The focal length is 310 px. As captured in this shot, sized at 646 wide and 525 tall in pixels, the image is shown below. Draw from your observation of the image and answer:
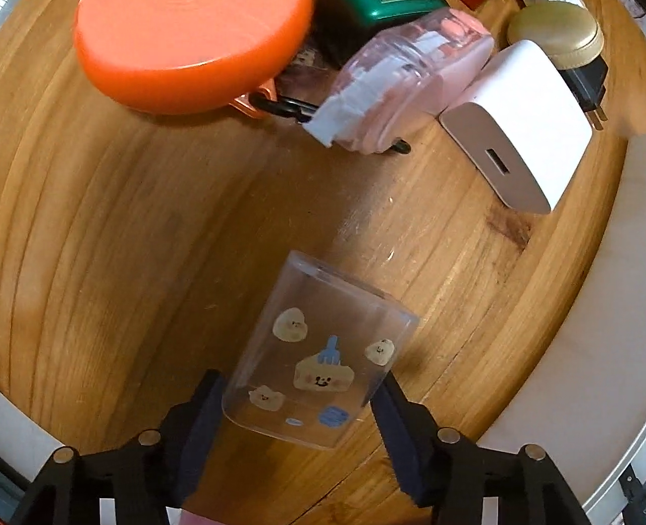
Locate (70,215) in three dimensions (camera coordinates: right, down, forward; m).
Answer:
(-0.080, -0.018, 0.075)

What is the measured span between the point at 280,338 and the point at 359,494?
0.091 m

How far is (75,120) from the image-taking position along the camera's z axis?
6.9 cm

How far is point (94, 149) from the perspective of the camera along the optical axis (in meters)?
0.073

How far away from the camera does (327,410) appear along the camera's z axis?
91 mm

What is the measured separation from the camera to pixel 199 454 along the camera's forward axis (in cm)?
7.0

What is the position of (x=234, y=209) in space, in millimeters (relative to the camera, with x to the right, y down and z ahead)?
(-24, -15, 83)

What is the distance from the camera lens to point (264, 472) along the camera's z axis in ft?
0.334

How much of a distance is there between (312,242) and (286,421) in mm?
57

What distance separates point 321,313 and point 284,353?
1.6 cm

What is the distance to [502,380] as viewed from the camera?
4.21 inches

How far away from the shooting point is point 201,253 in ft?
0.274

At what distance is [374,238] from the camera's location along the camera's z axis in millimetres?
89

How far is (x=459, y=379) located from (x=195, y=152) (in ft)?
0.385

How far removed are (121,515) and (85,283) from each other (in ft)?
0.238

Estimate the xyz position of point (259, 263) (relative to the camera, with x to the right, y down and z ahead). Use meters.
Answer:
(-0.018, 0.000, 0.086)

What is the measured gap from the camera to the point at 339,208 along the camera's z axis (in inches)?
3.41

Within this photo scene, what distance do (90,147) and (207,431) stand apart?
0.097 metres

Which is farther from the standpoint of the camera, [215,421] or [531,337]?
[531,337]

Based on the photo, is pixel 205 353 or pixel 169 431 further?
pixel 205 353
